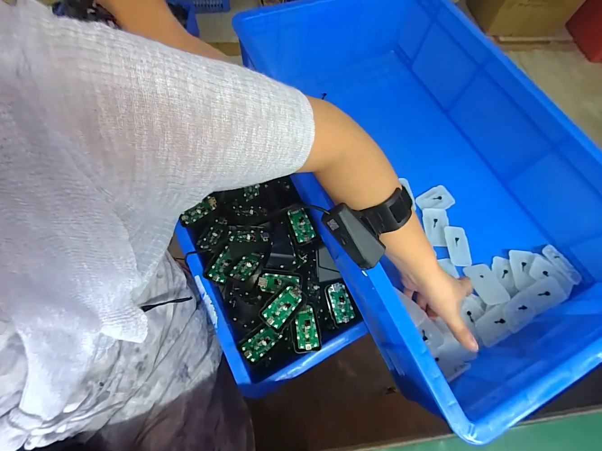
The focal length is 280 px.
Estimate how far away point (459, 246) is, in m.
0.469
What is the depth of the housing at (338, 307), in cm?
46.0
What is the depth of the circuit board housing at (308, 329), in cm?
42.4
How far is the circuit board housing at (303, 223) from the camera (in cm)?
47.3
